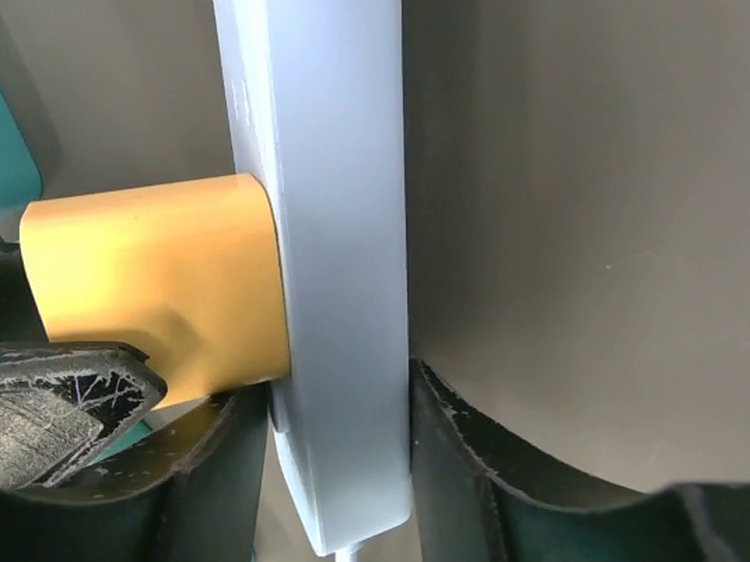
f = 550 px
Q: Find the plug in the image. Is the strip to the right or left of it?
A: Right.
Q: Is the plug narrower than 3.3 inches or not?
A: Yes.
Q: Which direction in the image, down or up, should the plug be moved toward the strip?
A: Up.
